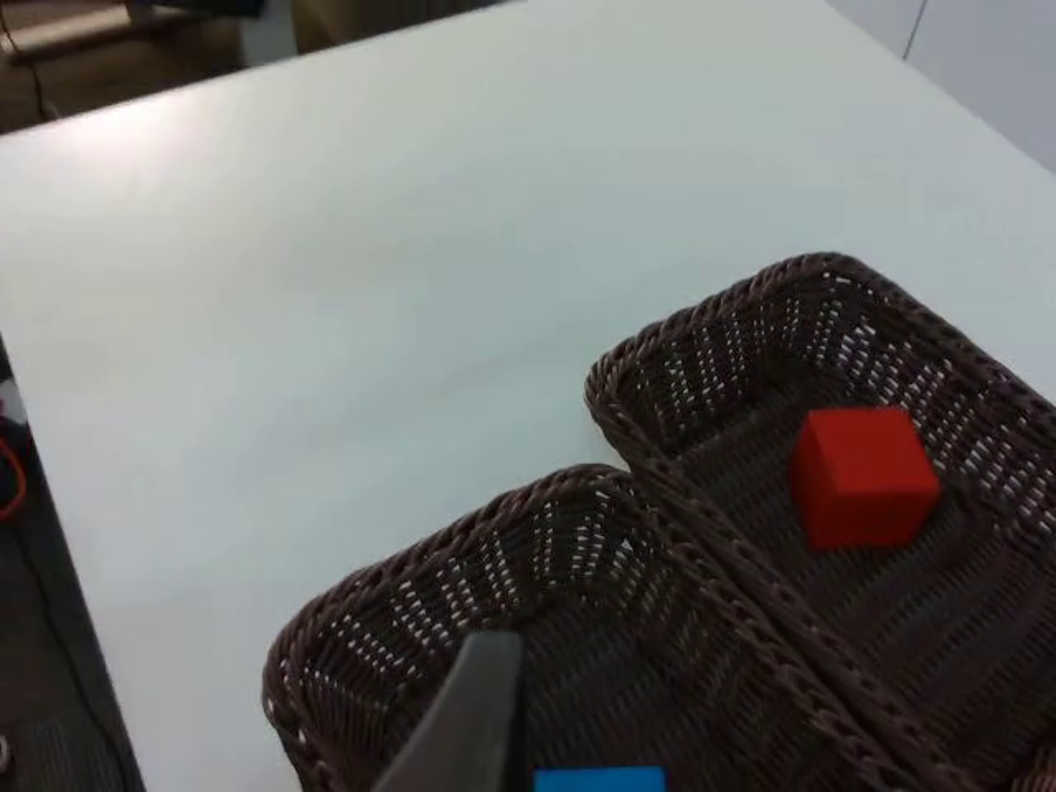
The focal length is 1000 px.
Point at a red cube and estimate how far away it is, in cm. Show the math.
Location: (863, 479)
Edge pixels: (789, 481), (934, 473)
Size in the image = sqrt((934 - 789)^2 + (481 - 473)^2) = 145 px
Physical size: about 6.9 cm
Distance = focal length * physical size / size in the image = 1000 * 6.9 / 145 = 47.6 cm
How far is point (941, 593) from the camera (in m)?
0.487
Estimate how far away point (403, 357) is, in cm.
58.8
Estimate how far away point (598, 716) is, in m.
0.443
